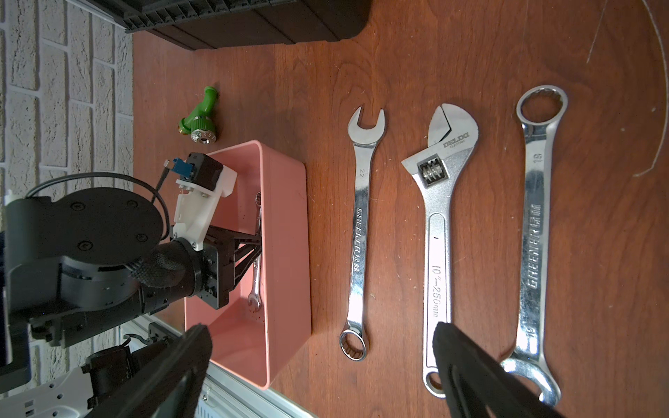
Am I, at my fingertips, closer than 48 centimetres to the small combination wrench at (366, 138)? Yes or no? yes
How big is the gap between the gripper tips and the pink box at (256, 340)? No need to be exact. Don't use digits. twenty-six centimetres
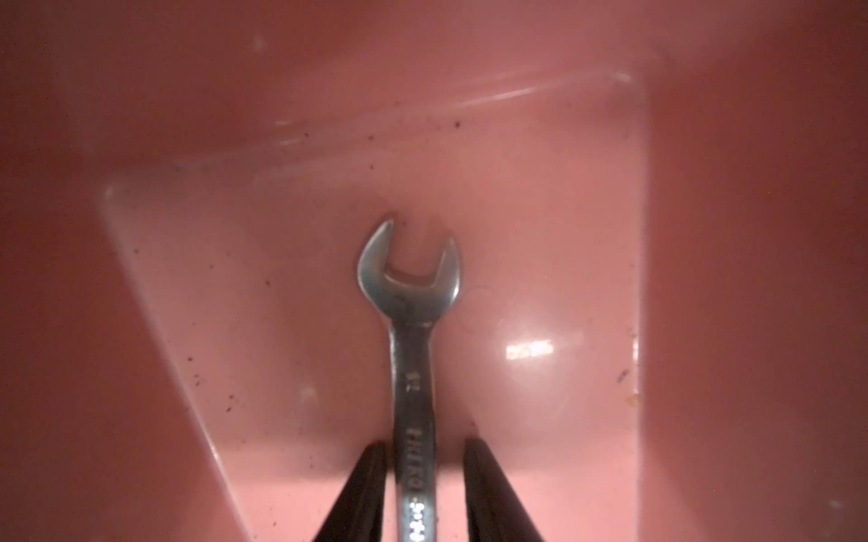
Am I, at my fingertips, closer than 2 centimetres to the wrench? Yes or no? no
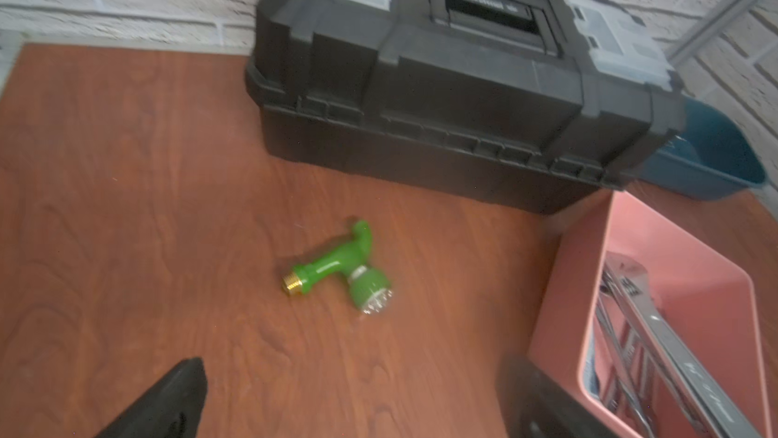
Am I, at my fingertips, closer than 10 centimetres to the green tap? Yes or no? no
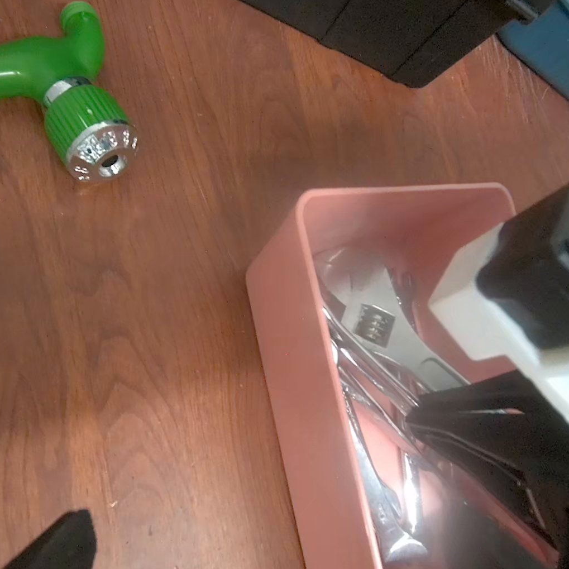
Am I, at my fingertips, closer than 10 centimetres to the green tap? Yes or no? no
